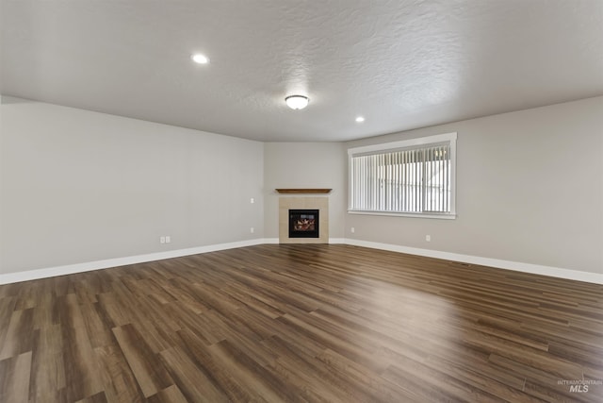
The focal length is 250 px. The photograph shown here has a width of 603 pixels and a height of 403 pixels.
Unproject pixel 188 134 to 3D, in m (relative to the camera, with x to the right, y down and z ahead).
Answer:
(-2.39, -1.42, 5.26)

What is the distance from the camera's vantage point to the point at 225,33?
7.11 feet

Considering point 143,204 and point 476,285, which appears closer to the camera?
point 476,285

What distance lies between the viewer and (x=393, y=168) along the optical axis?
5.61 metres

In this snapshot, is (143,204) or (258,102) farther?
(143,204)

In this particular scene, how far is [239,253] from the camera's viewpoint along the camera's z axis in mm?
5328

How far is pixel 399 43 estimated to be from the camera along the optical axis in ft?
7.50

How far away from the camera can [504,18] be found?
1975mm

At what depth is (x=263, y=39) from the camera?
2.25 metres

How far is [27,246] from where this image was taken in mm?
3611

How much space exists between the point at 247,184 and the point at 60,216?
11.3ft

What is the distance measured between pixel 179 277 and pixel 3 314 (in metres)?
1.71

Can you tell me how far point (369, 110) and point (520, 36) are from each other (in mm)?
2074

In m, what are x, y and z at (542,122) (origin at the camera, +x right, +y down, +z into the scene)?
(3.77, -1.24, 3.88)

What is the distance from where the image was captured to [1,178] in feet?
11.3

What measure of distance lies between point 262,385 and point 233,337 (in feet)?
2.12

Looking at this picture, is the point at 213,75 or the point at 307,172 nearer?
the point at 213,75

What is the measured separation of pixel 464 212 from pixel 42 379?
18.7 feet

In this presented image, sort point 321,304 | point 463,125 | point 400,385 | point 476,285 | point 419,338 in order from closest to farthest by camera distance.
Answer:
point 400,385, point 419,338, point 321,304, point 476,285, point 463,125

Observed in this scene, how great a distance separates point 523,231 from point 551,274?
0.70 metres

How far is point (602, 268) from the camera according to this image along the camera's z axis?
3471 millimetres

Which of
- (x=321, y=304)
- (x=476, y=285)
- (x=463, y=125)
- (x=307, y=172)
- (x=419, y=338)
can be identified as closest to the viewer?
(x=419, y=338)

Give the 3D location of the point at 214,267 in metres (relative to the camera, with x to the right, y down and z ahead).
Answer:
(-1.49, 1.13, 4.25)
